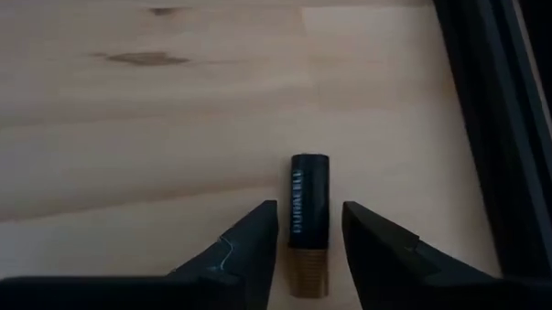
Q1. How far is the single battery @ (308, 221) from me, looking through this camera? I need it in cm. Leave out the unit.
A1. 9.8

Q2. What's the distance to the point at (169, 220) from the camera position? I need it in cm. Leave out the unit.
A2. 9.8

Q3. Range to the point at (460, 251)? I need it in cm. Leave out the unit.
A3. 11.6

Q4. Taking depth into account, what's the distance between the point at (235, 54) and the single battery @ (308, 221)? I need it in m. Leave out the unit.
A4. 0.066

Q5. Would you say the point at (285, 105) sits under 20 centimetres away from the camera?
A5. yes

